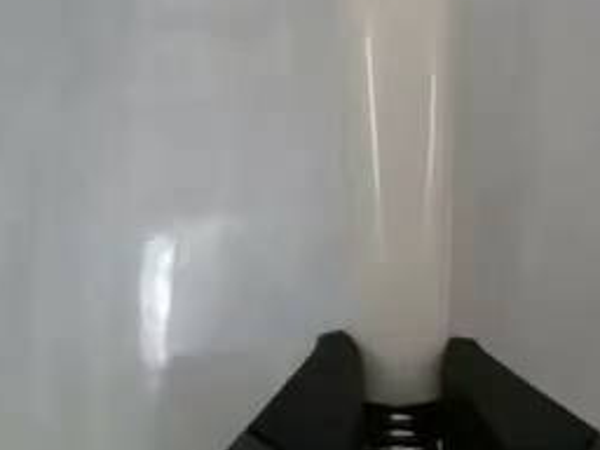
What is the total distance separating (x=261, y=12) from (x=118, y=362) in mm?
101

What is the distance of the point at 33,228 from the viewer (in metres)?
0.204

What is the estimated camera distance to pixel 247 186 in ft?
0.663

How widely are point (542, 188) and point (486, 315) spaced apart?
36mm

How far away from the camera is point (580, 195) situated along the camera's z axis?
19.6 centimetres

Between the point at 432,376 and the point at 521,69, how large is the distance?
0.409 ft

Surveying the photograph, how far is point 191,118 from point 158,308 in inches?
2.02

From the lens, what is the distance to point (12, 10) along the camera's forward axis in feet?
0.702

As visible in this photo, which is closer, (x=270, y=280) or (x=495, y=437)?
(x=495, y=437)

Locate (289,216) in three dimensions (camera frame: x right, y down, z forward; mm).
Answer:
(-3, -2, 200)

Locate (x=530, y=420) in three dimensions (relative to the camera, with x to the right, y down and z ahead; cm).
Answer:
(2.4, 2.0, 7.7)

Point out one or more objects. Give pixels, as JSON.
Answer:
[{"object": "white-handled fork", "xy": [390, 71]}]

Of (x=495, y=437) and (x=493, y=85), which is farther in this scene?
(x=493, y=85)

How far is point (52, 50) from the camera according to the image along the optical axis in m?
0.211

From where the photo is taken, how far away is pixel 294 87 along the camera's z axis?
20.5 cm

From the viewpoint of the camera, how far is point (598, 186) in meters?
0.196

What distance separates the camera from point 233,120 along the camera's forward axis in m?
0.205
